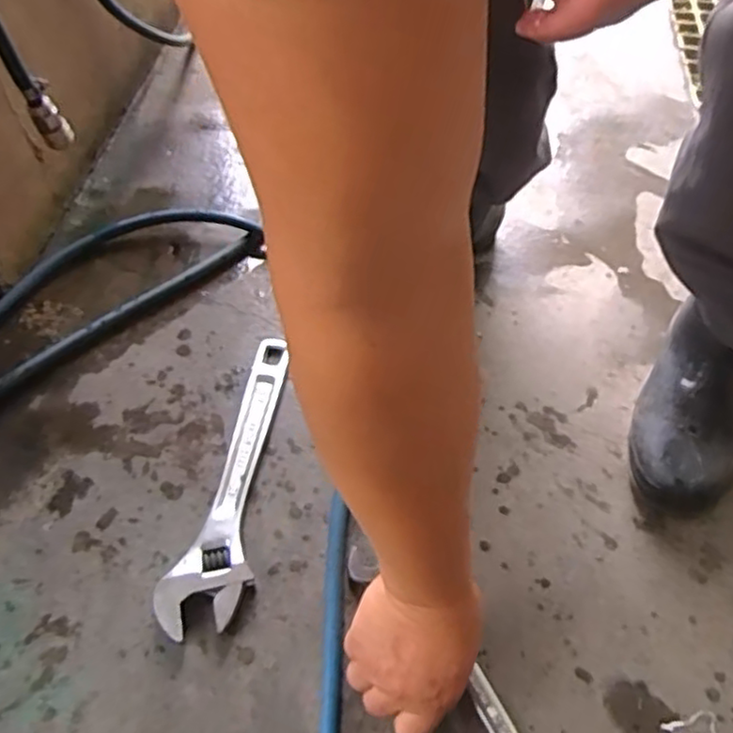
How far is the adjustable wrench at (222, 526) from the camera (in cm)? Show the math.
Edges: (286, 349), (166, 634)
Physical size across the line of sight ~ 27.3 cm
Size in the image = sqrt((286 - 166)**2 + (634 - 349)**2) = 309 px
Focal length ~ 680 px
Depth = focal length * physical size / size in the image = 680 * 27.3 / 309 = 60.1 cm
